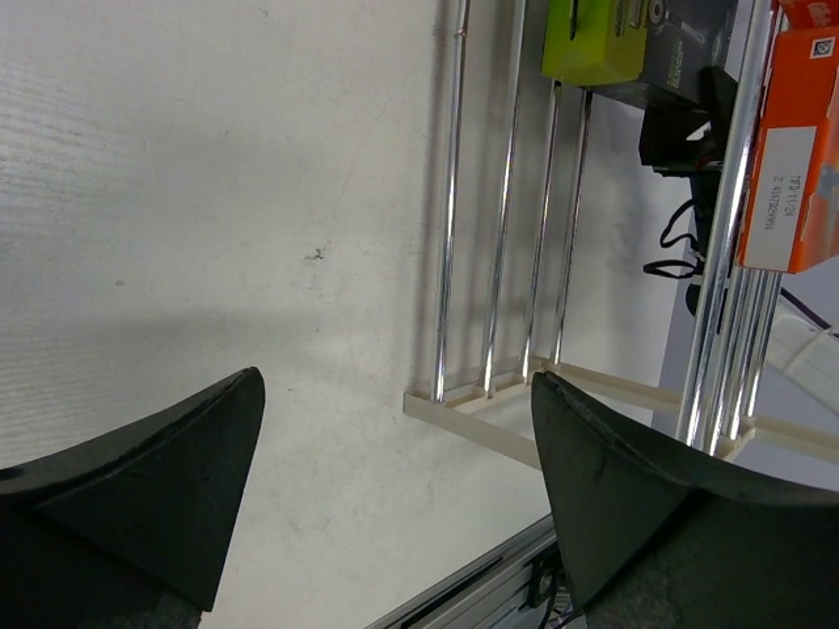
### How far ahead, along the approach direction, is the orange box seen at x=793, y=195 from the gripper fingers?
10.2 cm.

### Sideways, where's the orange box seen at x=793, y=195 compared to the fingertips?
Right by 16.6 cm.

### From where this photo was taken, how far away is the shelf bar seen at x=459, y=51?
33.6 cm.

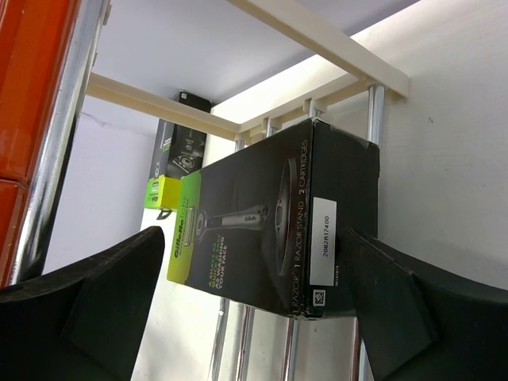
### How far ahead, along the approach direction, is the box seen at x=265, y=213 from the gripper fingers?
1.9 cm.

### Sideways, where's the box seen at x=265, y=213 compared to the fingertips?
Right by 1.0 cm.

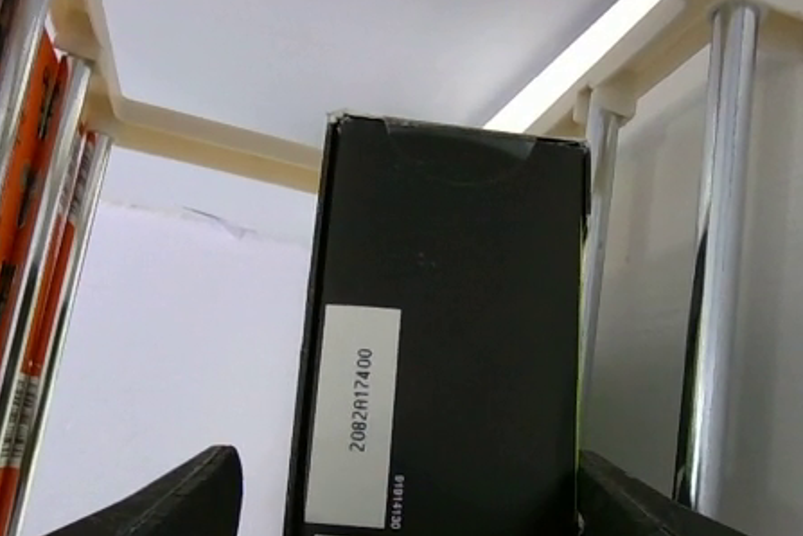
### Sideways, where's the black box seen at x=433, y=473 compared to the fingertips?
Right by 0.9 cm.

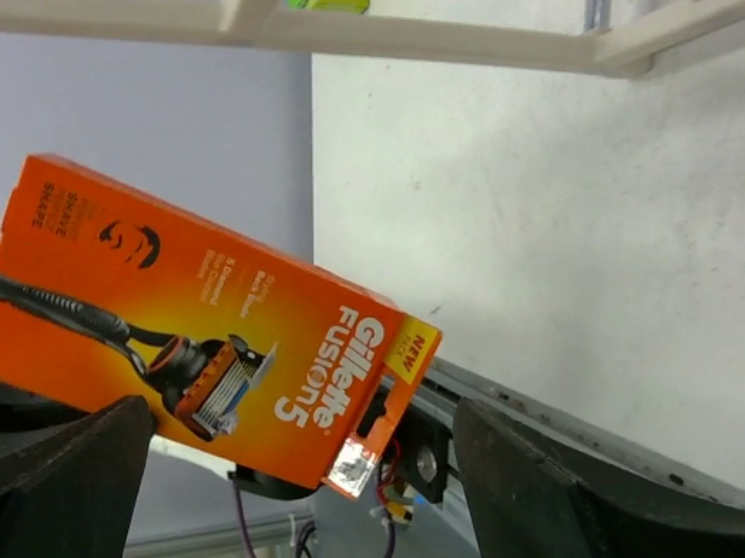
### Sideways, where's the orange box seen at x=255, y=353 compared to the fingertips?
Left by 1.8 cm.

